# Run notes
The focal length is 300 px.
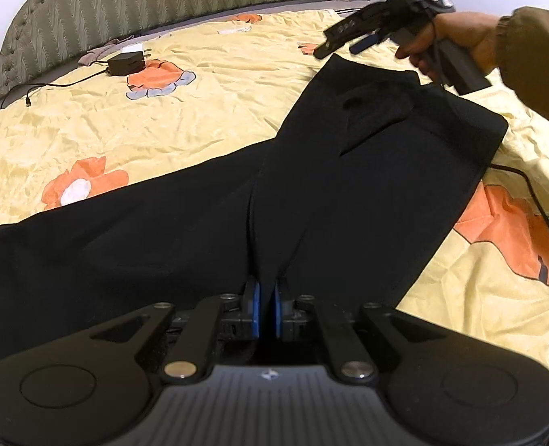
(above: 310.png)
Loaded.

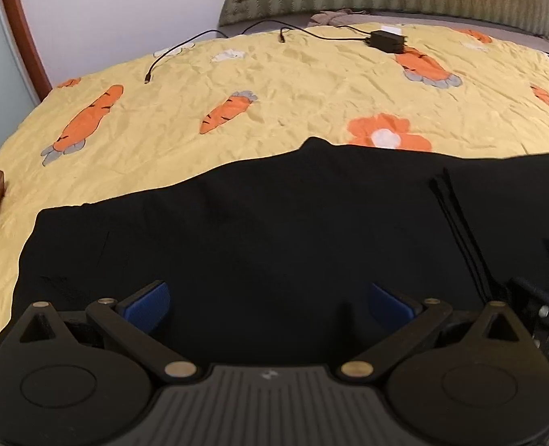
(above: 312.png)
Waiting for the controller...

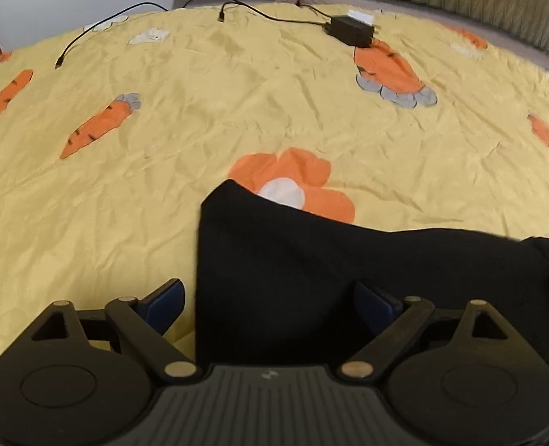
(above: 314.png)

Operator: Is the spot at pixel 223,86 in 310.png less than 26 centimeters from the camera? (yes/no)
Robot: No.
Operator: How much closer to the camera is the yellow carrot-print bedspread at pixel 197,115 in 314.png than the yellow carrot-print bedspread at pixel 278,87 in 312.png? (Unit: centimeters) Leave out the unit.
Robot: 13.6
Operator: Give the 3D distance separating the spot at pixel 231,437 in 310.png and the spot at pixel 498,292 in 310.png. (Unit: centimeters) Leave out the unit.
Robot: 18.0
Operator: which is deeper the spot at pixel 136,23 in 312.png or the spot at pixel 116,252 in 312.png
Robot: spot at pixel 136,23 in 312.png
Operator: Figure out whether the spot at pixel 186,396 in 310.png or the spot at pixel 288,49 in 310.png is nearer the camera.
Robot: spot at pixel 186,396 in 310.png
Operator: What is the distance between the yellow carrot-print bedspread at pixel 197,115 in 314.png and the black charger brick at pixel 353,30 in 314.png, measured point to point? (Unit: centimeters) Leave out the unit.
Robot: 29.6
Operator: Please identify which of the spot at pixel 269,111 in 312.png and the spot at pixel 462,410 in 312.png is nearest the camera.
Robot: spot at pixel 462,410 in 312.png
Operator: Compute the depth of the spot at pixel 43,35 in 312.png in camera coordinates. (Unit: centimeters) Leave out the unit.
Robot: 72.1
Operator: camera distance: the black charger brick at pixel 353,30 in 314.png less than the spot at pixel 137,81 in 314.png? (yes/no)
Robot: No.
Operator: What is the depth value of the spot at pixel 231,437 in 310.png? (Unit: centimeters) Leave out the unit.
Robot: 4.2
